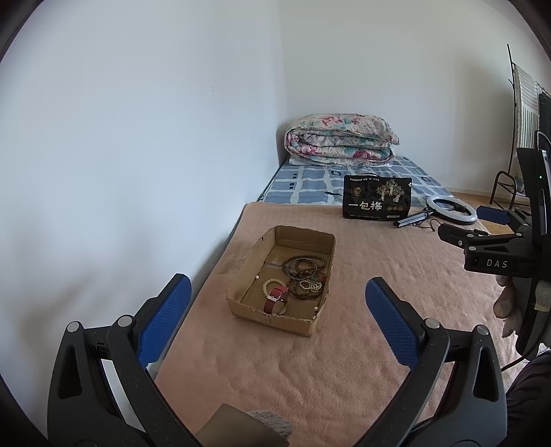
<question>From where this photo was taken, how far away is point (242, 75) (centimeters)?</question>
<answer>66.3 cm or so.</answer>
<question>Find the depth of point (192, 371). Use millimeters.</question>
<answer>276 mm from the camera.</answer>
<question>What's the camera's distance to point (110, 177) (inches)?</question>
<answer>The depth is 9.3 in.</answer>
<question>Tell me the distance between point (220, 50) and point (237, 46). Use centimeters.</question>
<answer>15.2 cm</answer>
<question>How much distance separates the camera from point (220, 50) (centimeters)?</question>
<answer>Close to 48.0 cm.</answer>
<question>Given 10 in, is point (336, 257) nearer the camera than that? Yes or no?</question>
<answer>no</answer>
